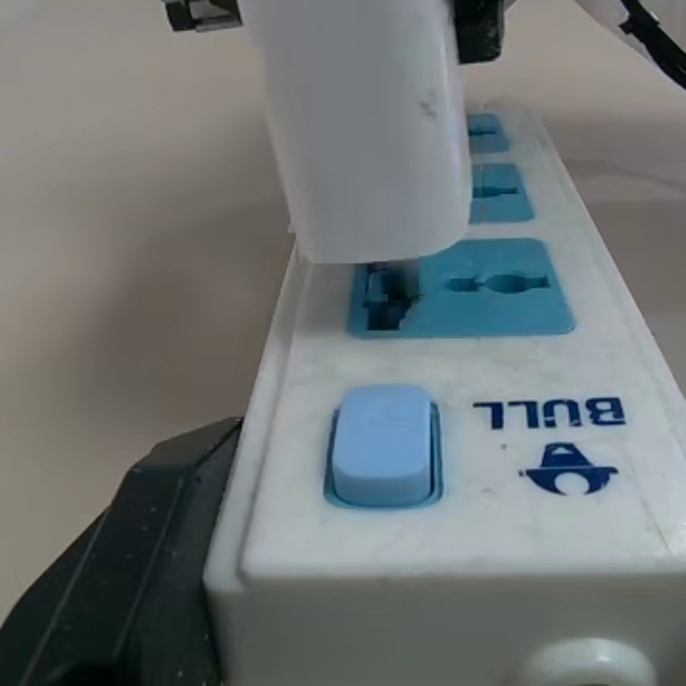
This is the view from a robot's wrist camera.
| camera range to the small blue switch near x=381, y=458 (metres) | 0.08 |
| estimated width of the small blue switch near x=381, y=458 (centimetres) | 1 |
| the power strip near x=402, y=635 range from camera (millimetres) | 79 |
